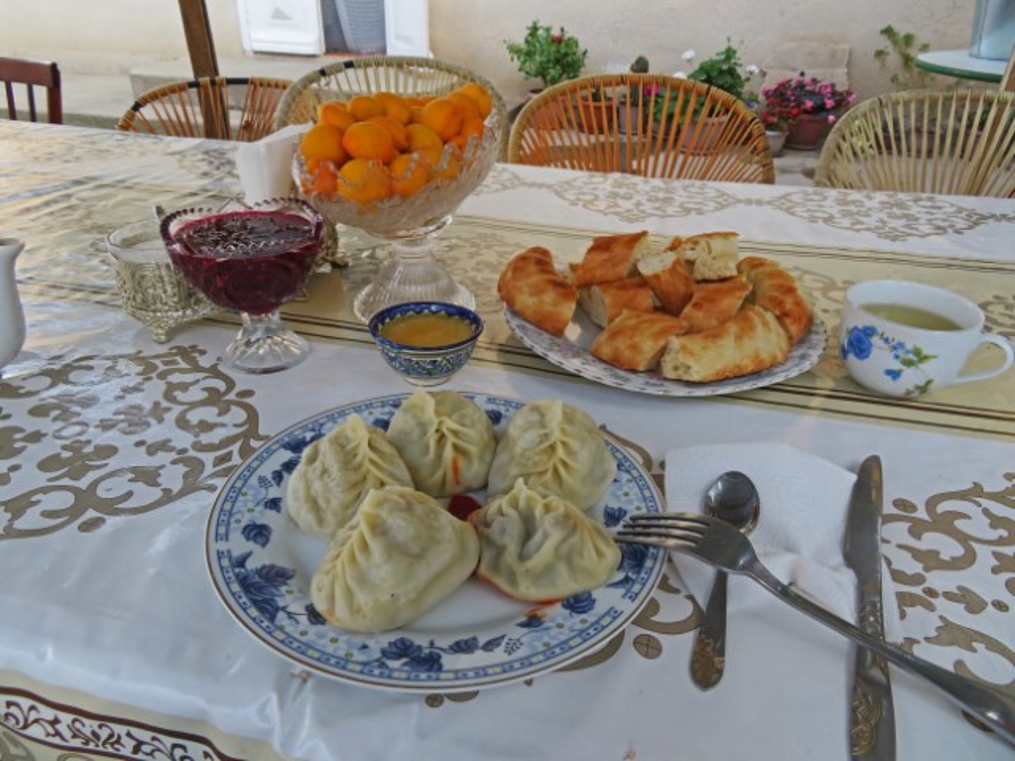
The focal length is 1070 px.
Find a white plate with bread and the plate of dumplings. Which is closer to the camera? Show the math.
White plate with bread: pixel (663, 314), depth: about 86.8 cm
Plate of dumplings: pixel (435, 539), depth: about 60.9 cm
Depths: 60.9 < 86.8
Closer to the camera: plate of dumplings
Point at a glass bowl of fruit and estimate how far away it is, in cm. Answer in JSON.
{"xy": [402, 181], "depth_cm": 87.2}
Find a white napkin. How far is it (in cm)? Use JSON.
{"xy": [779, 525], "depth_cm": 67.8}
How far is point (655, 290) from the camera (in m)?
0.904
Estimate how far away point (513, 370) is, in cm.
87.4
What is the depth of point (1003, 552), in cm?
68.1
